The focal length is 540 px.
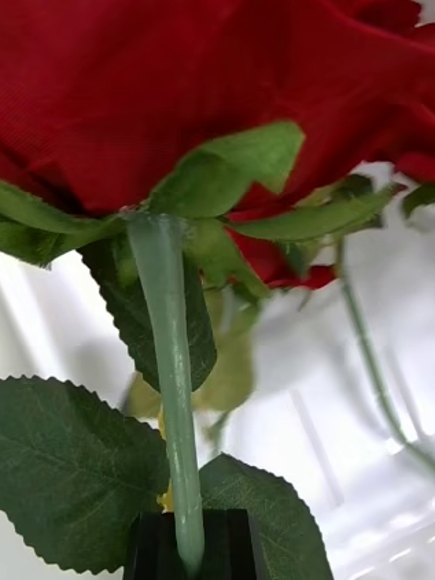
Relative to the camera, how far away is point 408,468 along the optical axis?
32.4 centimetres

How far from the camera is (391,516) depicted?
32.4 cm

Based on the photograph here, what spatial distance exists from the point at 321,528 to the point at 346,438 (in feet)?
0.17

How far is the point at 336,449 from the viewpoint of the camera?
1.043ft

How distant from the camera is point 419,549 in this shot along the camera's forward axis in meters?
0.32

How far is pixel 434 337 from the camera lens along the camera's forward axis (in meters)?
0.32

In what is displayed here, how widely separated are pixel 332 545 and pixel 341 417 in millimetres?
73

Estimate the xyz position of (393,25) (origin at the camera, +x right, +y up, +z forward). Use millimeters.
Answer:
(74, 112, 226)

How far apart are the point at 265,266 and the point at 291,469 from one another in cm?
12.9

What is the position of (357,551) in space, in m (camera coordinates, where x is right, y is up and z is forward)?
(0.080, -0.150, 0.321)

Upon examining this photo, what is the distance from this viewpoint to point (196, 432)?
0.985 feet

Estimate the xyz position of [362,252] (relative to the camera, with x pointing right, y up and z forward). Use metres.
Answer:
(0.083, 0.022, 0.315)

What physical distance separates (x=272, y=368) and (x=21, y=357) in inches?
5.62

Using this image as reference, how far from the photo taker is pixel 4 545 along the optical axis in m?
0.31

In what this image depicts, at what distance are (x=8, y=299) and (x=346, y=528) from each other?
0.764ft

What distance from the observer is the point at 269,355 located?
31.1cm

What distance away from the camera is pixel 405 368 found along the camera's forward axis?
32.1 cm
